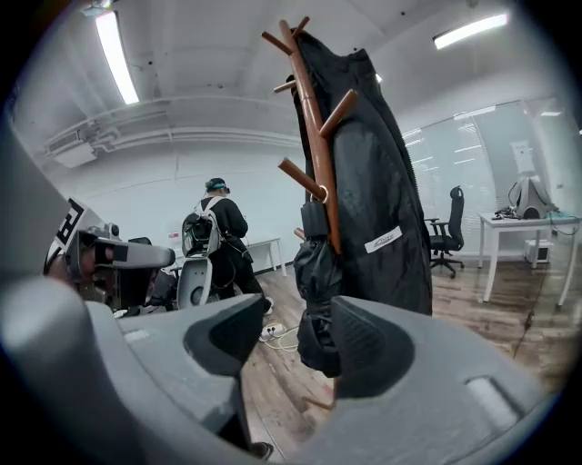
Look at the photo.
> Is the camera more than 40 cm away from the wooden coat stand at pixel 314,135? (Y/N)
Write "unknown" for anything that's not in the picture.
N
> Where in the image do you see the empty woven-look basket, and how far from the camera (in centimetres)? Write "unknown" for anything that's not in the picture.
unknown
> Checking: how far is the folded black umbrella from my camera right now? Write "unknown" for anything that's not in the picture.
17.6 cm
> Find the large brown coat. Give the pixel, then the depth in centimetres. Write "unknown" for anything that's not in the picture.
unknown
